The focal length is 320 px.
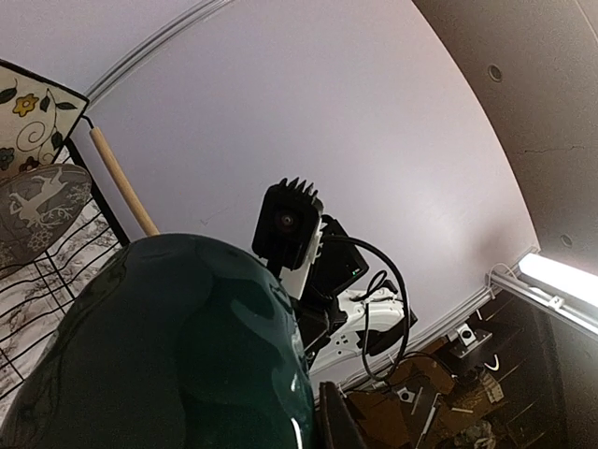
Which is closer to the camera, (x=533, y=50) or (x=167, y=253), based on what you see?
(x=167, y=253)

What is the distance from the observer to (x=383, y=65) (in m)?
0.68

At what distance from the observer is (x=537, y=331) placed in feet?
9.34

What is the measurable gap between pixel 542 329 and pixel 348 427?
4015 millimetres

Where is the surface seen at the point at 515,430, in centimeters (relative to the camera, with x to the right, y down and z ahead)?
(285.1, 271.1, 301.9)

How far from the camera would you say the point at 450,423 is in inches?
101.47

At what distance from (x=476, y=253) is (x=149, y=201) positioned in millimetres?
854

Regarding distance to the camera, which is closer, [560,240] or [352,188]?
[352,188]

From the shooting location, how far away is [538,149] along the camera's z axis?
1714 mm

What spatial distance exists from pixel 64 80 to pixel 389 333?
2.822 feet

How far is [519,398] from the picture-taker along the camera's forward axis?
116.57 inches

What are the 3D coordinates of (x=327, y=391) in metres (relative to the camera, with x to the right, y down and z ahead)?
(0.006, 0.046, 0.083)

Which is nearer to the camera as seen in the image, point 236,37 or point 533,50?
point 236,37

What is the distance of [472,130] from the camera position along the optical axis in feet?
2.34

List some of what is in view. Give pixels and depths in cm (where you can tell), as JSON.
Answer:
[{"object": "square plate", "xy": [33, 108]}, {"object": "grey plate", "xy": [42, 206], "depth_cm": 29.8}]

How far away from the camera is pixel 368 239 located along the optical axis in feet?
2.43

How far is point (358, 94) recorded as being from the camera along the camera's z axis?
690mm

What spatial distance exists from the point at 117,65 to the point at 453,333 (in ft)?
3.73
